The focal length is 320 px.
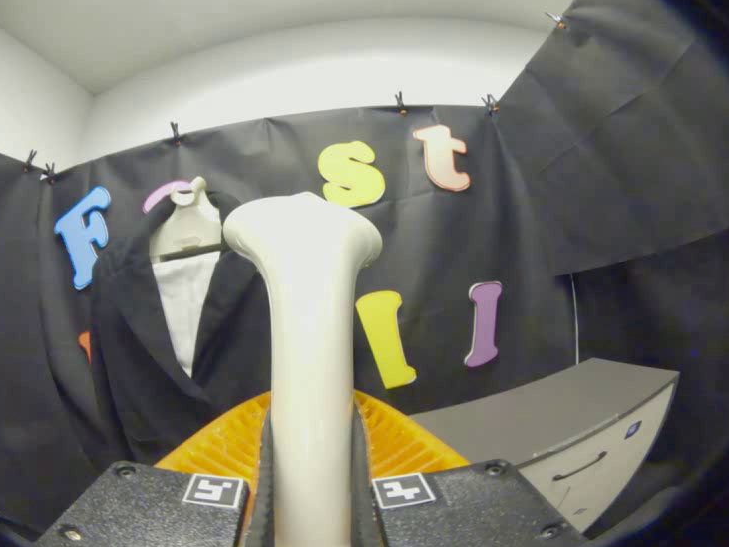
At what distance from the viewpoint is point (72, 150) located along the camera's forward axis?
3.692 feet

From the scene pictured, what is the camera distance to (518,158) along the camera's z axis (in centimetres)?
95.4

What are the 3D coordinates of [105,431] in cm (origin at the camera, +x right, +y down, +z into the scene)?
(-40.0, 30.5, 32.2)

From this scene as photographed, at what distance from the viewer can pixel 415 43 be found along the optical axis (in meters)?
1.127

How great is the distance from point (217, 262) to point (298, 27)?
1741mm

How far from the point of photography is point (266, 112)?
1009 mm

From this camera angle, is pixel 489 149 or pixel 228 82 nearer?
pixel 489 149

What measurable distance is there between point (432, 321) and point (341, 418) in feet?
2.666

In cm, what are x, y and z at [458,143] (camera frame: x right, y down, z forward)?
(33.1, -49.2, 96.6)

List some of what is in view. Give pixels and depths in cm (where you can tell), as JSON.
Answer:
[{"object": "white shirt", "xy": [186, 300], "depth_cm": 39.4}, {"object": "pale mannequin bust", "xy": [186, 221], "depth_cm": 43.3}, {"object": "garment steamer", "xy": [308, 340], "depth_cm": 12.6}, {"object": "black jacket", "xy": [139, 350], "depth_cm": 35.3}, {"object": "drawer handle", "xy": [583, 467]}]

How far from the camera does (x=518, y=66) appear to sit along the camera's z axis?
1.128 meters

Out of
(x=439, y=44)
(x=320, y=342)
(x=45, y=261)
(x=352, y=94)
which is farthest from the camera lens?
(x=439, y=44)

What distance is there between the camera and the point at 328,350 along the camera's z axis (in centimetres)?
12.6

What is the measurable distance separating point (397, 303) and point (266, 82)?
1.237 metres

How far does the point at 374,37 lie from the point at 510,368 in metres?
1.710

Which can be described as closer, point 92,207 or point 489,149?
point 92,207

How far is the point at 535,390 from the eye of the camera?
23.29 inches

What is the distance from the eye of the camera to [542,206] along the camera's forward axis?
0.905m
